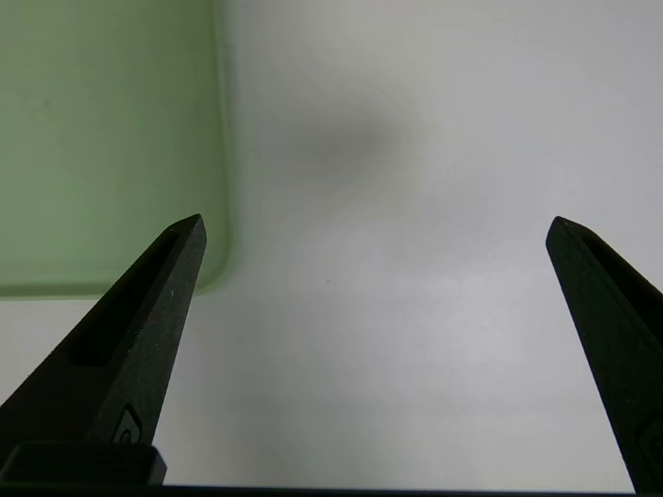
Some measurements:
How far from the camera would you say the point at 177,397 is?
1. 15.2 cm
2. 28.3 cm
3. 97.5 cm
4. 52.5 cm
2.

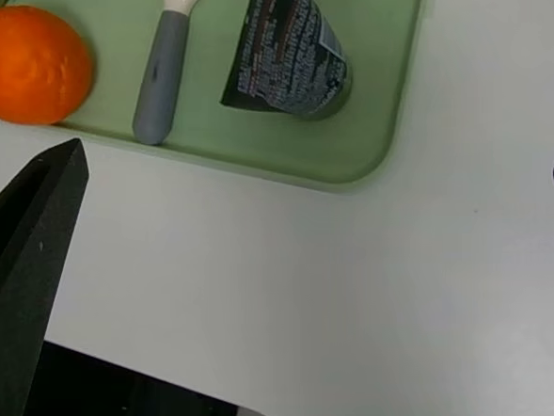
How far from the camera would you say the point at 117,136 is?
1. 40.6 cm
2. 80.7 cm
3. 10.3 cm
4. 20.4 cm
1.

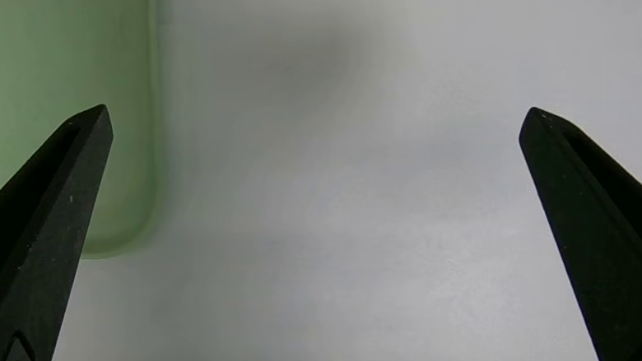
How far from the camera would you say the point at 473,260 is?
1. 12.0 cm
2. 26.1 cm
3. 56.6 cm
2.

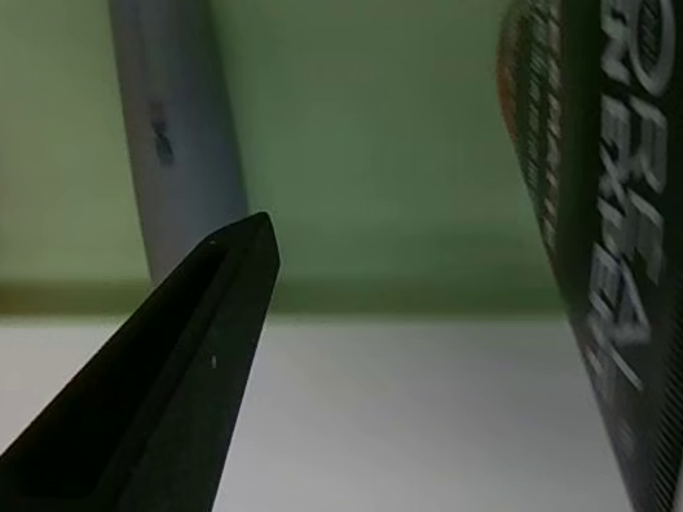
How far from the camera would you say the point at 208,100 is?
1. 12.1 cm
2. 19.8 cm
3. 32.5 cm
2.

